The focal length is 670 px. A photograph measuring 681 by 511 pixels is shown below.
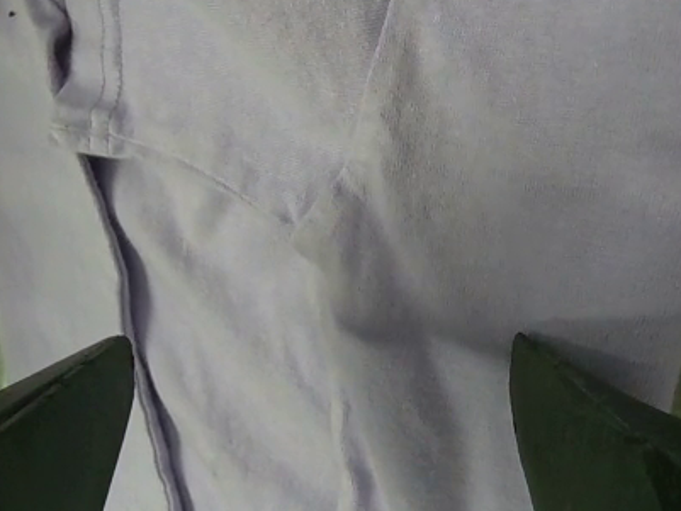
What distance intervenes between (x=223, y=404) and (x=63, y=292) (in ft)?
0.30

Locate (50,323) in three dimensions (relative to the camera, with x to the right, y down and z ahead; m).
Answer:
(-0.122, 0.028, 0.278)

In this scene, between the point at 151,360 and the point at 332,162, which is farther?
the point at 151,360

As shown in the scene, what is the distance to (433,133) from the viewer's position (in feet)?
0.47

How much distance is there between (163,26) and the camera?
18.8cm

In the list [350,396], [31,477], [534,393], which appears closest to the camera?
[31,477]

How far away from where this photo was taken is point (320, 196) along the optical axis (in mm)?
167

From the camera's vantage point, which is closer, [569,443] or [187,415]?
[569,443]

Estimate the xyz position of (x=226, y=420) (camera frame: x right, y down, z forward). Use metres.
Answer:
(-0.038, 0.055, 0.220)

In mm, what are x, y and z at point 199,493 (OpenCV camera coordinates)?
(-52, 88, 245)

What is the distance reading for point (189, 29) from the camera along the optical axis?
18.2cm

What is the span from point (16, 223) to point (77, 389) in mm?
178

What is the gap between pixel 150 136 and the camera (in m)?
0.20

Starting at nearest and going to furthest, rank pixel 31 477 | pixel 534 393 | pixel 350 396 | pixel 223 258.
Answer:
pixel 31 477 → pixel 534 393 → pixel 350 396 → pixel 223 258

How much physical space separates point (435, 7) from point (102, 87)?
12.1cm

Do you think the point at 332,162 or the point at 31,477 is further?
the point at 332,162

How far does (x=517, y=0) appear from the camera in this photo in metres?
0.13

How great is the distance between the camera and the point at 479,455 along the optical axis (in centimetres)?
16.2

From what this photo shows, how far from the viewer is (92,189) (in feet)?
0.74

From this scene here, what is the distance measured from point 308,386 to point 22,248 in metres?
0.15

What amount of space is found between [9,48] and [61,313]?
103 mm

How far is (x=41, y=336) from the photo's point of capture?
286 millimetres

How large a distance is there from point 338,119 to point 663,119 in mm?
71
